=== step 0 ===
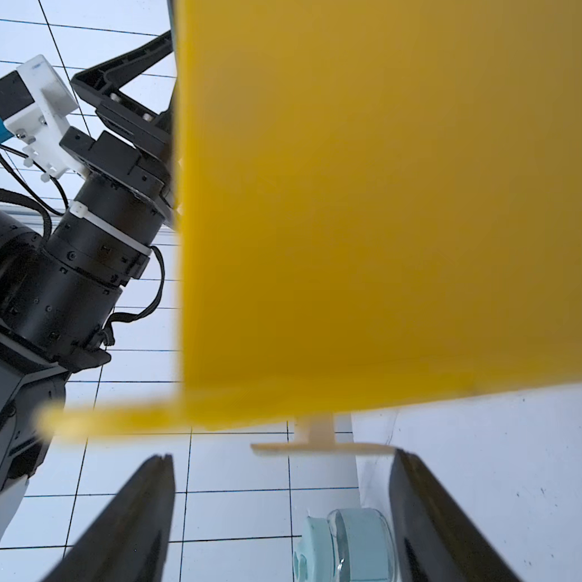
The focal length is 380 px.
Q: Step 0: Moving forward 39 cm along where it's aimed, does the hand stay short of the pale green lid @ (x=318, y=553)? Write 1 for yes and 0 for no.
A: 0
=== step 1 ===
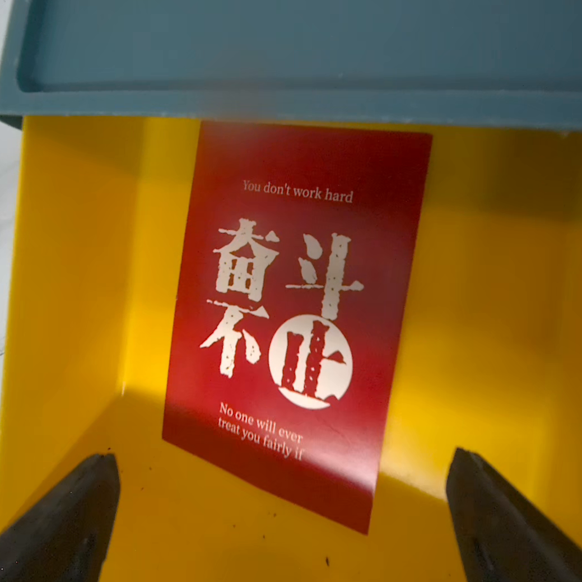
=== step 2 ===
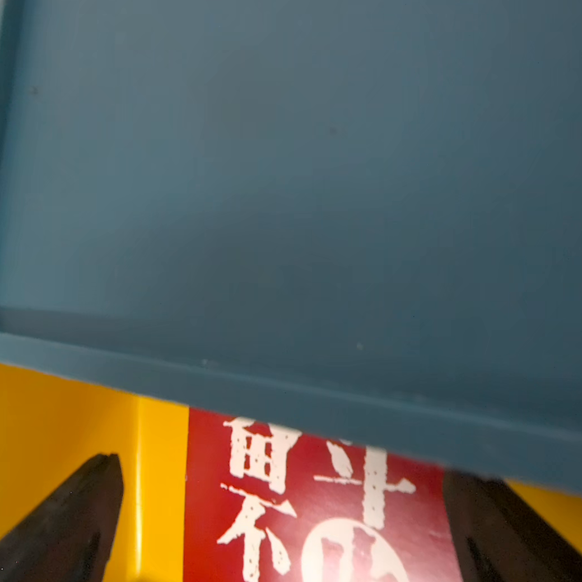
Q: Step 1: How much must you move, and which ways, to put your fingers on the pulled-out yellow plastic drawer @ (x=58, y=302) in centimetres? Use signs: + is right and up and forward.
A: (-9.3, 0.4, 6.9)
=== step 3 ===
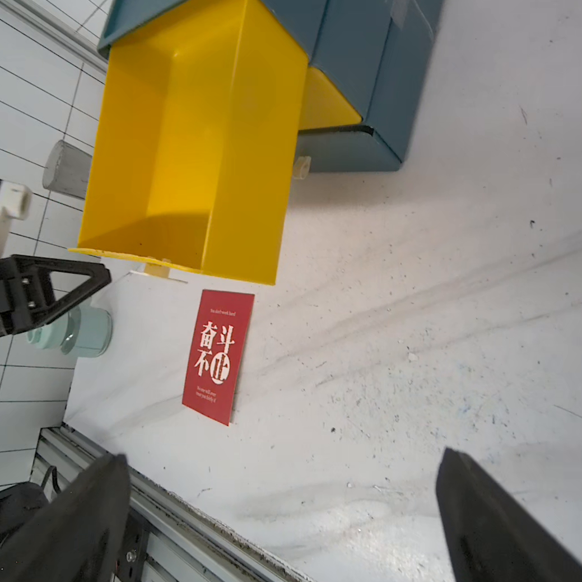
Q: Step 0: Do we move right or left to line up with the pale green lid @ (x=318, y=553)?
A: right
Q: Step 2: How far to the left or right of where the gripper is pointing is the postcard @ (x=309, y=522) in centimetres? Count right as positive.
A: 0.9
